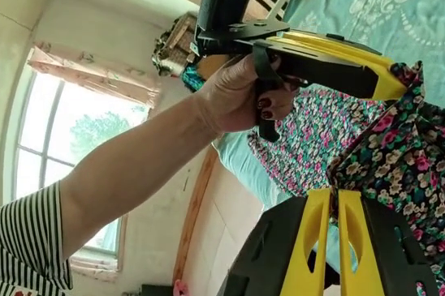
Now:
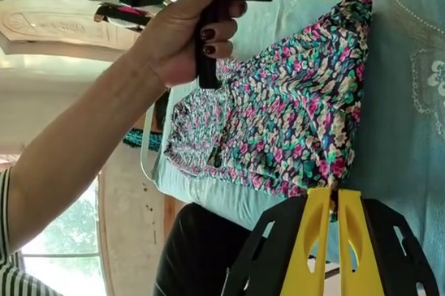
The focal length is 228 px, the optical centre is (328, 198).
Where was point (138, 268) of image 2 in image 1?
[158, 208]
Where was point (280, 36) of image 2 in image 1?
out of view
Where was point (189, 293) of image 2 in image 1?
out of view
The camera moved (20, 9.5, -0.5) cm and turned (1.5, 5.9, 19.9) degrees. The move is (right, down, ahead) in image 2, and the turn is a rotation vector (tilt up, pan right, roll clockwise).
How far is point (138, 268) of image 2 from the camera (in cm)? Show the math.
In image 1: (158, 208)
Lens distortion: too large to triangulate
Estimated depth ≈ 246.6 cm
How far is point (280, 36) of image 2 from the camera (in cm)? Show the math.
In image 1: out of view, so can't triangulate
Estimated depth ≈ 32.3 cm
